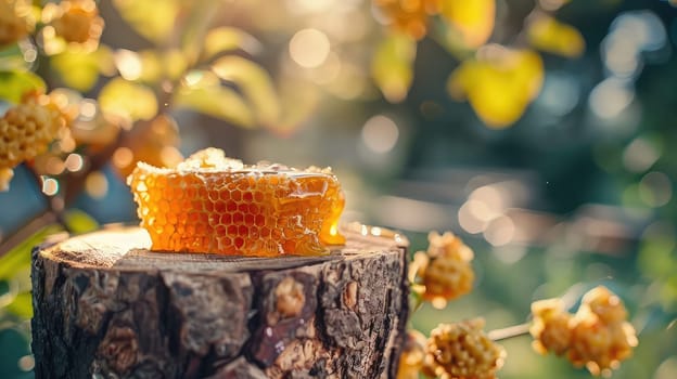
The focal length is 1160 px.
Query: How broad is the yellow leaf @ <498, 83>?
Result: 52 millimeters
Query: What distance is the yellow leaf @ <498, 83> from the camera at?
Result: 739 millimeters
